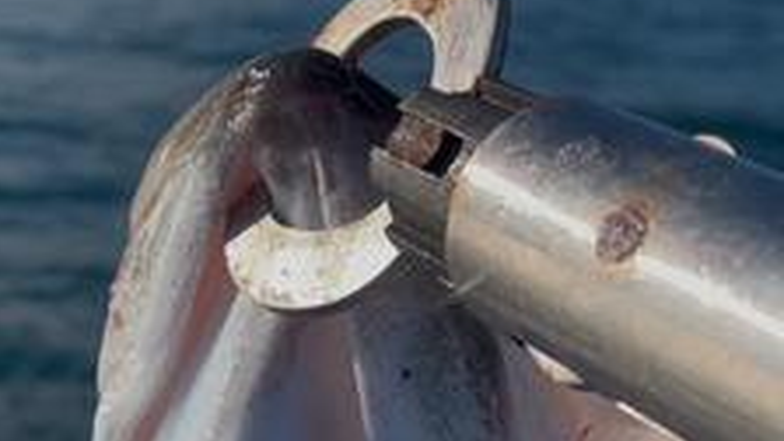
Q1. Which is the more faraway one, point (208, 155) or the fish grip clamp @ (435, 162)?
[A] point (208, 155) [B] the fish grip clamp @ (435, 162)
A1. A

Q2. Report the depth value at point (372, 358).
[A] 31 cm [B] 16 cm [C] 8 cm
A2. A

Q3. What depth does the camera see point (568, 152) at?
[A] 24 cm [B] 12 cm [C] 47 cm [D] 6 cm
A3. A

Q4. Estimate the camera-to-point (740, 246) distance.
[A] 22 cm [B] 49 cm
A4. A

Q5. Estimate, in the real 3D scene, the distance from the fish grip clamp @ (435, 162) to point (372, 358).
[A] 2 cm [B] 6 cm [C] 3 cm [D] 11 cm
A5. B

